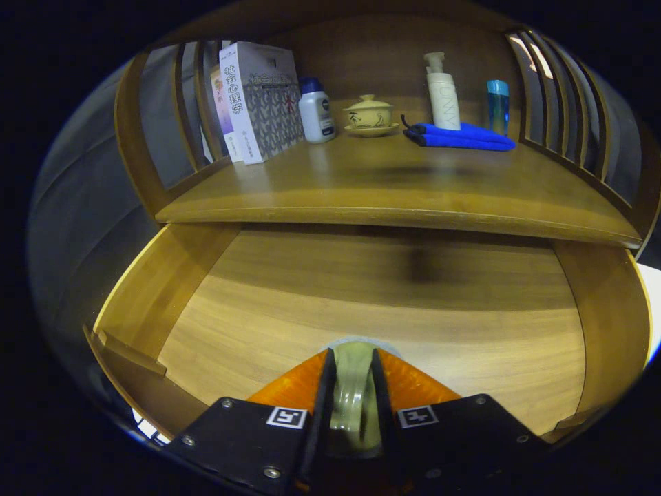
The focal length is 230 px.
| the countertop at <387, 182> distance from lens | 15.6 centimeters |
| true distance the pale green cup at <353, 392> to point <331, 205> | 12.8 centimeters |
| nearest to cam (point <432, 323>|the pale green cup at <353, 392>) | the pale green cup at <353, 392> |
